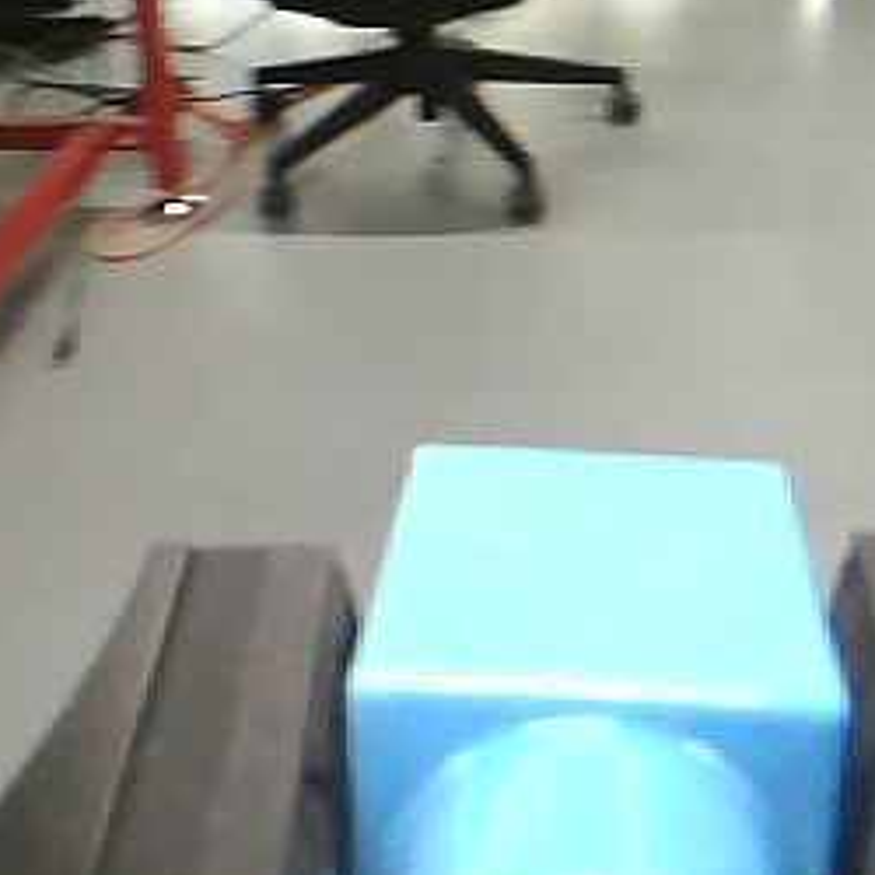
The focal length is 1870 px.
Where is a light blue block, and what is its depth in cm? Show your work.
Position in the image: (596, 673)
Edges: (351, 770), (838, 770)
Apparent span = 838 − 351 = 487 px
Actual span ≈ 2.6 cm
Depth = focal length × actual span ÷ apparent span = 1870 × 2.6 ÷ 487 = 10.0 cm
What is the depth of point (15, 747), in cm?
170.5
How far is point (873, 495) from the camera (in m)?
2.020
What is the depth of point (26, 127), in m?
2.782
